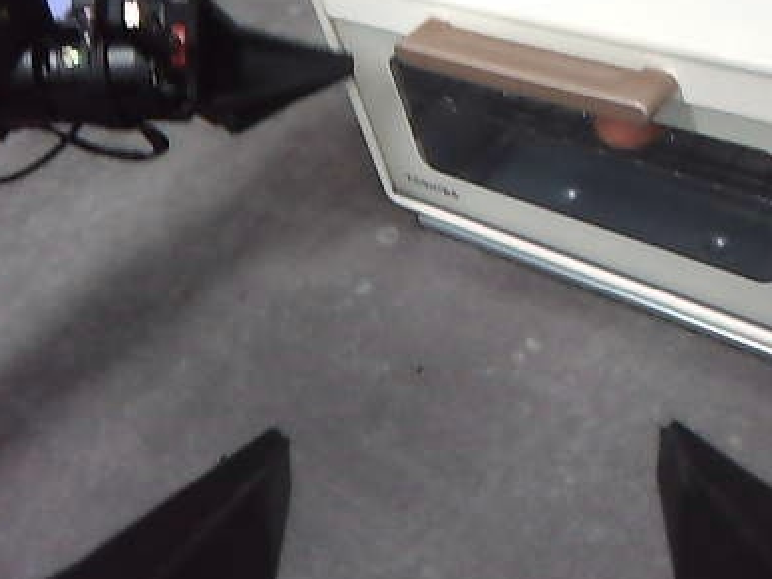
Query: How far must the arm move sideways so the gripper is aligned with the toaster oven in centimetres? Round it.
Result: 11 cm to the right.
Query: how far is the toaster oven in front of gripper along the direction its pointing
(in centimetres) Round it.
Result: 25 cm.
